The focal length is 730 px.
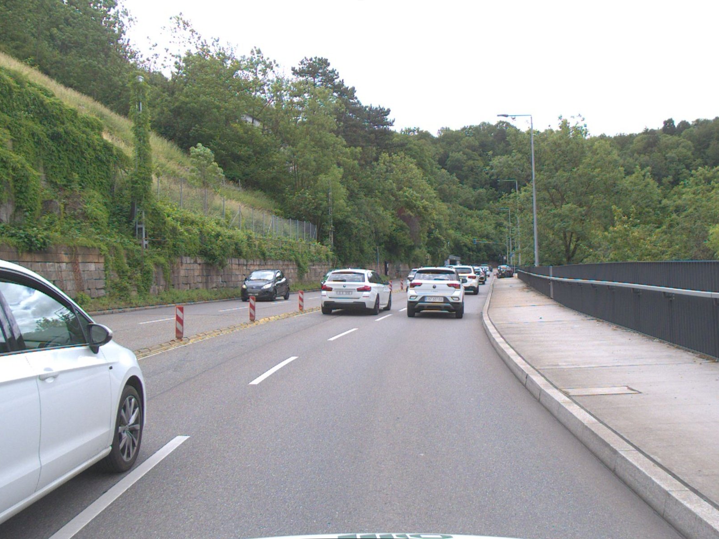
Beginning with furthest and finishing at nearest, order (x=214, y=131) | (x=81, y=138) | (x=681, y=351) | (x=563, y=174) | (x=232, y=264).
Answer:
(x=214, y=131) → (x=563, y=174) → (x=232, y=264) → (x=81, y=138) → (x=681, y=351)

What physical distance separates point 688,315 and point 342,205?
52125mm

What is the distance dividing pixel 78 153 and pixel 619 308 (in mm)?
20587

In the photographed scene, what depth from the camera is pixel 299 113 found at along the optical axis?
6610 centimetres

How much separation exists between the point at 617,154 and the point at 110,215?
27248mm

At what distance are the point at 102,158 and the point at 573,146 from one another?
2796cm

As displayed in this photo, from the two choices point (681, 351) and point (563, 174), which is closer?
point (681, 351)

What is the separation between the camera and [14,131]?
23.8 m

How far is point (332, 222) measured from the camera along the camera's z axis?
210ft

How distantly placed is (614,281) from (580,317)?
3063mm

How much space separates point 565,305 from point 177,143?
4910cm

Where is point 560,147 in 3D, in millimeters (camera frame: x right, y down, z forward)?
(12425, -7249, 44983)

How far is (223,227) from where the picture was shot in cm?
4093

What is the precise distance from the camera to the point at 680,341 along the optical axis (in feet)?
38.1

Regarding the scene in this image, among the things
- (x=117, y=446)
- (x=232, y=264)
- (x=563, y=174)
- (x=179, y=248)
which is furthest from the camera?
(x=563, y=174)

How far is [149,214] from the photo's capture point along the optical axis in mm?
29828

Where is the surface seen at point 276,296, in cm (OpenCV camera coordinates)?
(-399, 122, 3478)

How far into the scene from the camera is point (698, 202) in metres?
38.2

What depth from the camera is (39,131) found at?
24889 millimetres

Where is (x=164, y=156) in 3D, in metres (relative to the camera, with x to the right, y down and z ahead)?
(-14.97, -8.24, 55.69)

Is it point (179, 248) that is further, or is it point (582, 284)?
point (179, 248)

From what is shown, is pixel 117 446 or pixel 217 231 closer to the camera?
pixel 117 446

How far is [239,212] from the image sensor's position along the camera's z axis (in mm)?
47912
